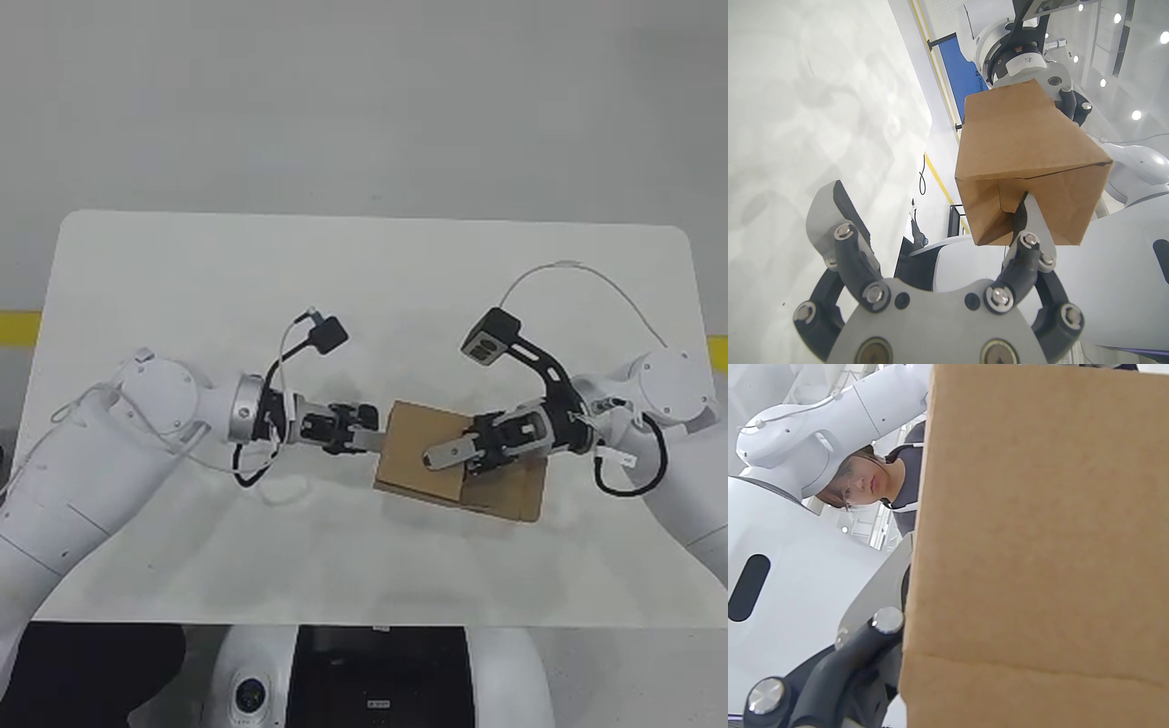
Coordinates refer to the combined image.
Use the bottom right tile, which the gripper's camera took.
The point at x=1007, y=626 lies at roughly 0.06 metres from the camera.
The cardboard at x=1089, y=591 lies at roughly 0.06 metres from the camera.
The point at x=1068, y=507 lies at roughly 0.07 metres from the camera.
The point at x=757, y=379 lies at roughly 4.58 metres from the camera.
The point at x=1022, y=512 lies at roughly 0.07 metres from the camera.
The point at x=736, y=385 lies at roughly 4.30 metres from the camera.
